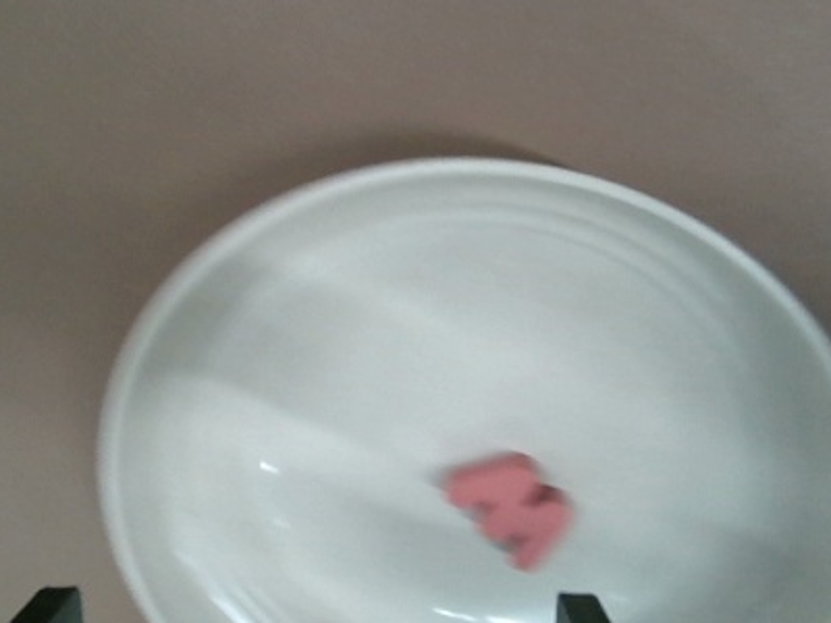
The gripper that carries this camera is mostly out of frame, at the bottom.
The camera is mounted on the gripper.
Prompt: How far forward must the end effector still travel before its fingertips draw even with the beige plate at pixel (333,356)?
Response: About 6 centimetres along the axis.

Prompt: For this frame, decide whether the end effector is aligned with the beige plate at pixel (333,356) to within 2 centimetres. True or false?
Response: False

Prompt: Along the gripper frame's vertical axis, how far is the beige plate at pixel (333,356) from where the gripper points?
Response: You'd move 4 centimetres up.

